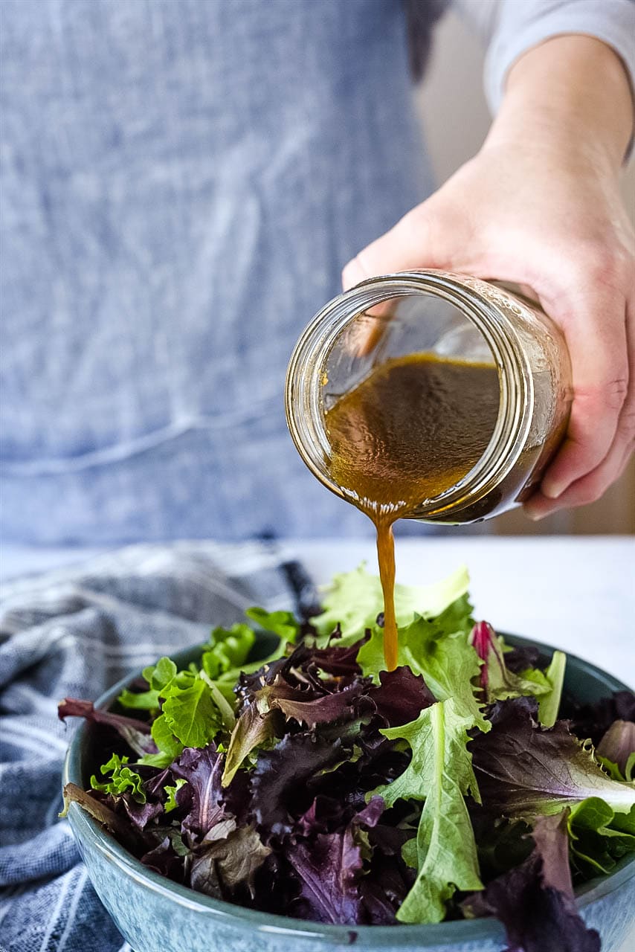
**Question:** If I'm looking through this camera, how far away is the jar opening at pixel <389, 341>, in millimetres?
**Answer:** 526 mm

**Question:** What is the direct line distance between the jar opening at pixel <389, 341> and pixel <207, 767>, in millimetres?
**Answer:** 185 mm

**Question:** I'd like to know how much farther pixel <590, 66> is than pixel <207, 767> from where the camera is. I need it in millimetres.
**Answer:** 178 mm

